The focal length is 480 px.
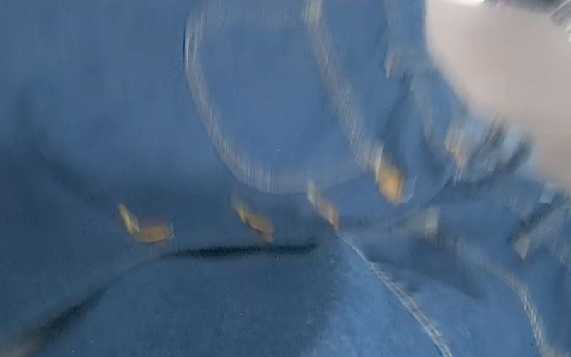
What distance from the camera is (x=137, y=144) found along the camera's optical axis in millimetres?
277

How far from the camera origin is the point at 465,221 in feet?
1.277

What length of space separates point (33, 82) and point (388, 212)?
0.826 feet

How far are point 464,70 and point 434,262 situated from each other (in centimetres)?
24.3

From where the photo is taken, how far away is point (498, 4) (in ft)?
2.057

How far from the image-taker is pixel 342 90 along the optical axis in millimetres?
398

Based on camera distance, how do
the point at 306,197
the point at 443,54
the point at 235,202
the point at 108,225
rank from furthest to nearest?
the point at 443,54
the point at 306,197
the point at 235,202
the point at 108,225

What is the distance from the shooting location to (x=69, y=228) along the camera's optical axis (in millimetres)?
225

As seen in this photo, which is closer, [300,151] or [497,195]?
[300,151]

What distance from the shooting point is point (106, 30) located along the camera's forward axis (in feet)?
0.979

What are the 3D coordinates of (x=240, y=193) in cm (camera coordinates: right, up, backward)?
(-3.0, -1.0, -30.3)

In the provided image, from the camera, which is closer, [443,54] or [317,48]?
[317,48]

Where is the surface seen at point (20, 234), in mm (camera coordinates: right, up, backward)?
(-130, -25, -214)

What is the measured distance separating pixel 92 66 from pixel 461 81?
1.197ft

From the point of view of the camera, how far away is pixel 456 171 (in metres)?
0.425

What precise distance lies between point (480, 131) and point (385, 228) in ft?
0.565

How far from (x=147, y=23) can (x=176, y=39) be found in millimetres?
22

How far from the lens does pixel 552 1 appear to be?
0.710 metres

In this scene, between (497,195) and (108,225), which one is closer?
(108,225)

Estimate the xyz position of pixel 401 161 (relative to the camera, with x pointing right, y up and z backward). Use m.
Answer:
(0.086, 0.010, -0.395)

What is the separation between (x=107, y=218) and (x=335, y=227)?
6.10 inches

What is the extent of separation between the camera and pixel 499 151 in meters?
0.466

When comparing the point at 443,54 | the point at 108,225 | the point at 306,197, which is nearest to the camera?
the point at 108,225
